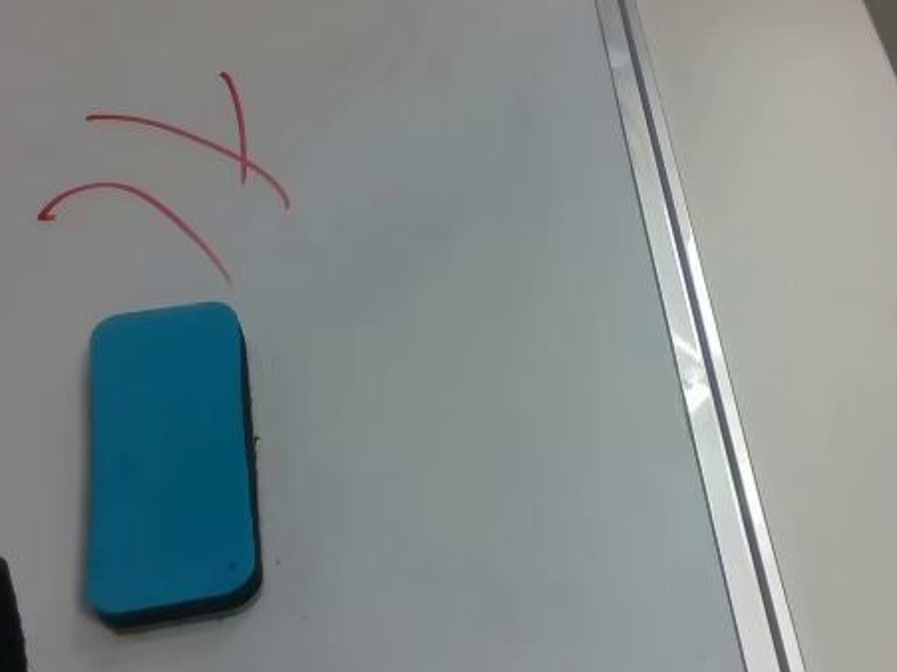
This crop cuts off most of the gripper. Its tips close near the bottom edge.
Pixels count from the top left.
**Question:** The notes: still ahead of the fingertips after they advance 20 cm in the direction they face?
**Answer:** Yep.

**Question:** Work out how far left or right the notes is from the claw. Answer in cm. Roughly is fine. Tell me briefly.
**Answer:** From here, 10 cm to the left.

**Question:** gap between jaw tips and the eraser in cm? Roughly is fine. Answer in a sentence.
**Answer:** The gap is 30 cm.

